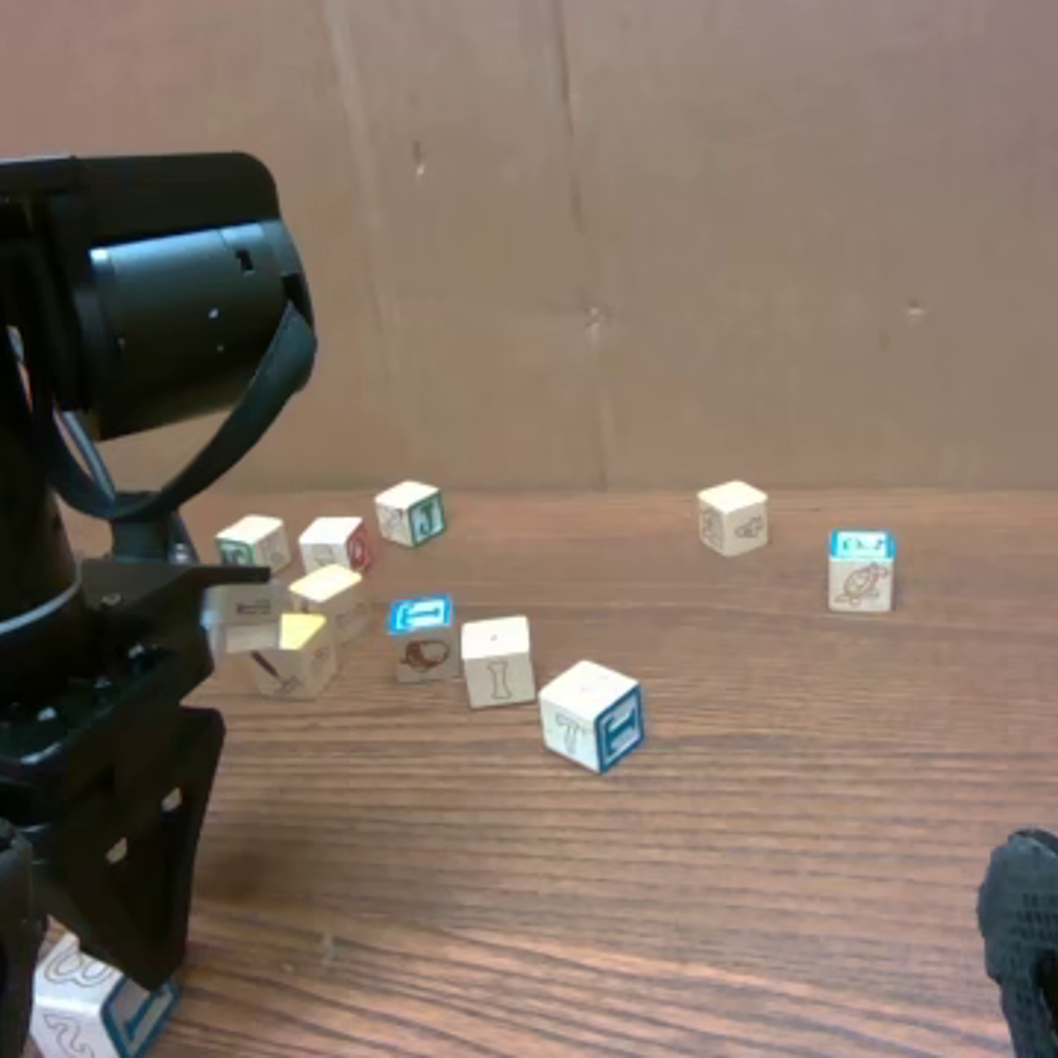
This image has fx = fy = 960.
Operator: To guide a person at the camera from the pale cube at column 592, row 695 to the green-faced cube at column 409, row 509, do I say go right or left?
A: right B: left
Robot: B: left
Operator: An instruction says 'move ___ from the green-faced cube at column 409, row 509 to reach the pale cube at column 592, row 695' in the camera's view. Which word would make it wrong, left or right?
A: left B: right
Robot: A: left
Operator: With +z pointing forward from the camera, does the pale cube at column 592, row 695 have the greater z coordinate compared with the green-faced cube at column 409, row 509?
A: no B: yes
Robot: A: no
Operator: If a depth cutoff kept only the closer of the pale cube at column 592, row 695 and the green-faced cube at column 409, row 509, would the pale cube at column 592, row 695 be cut out?
A: no B: yes
Robot: A: no
